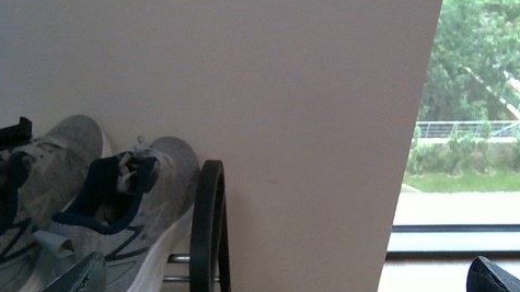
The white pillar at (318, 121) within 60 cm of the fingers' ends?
Yes.
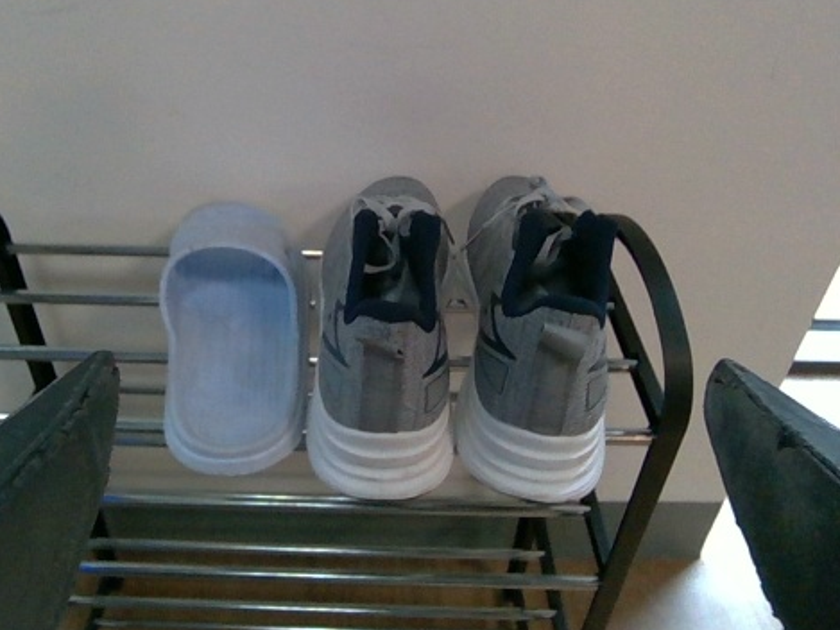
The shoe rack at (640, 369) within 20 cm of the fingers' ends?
No.
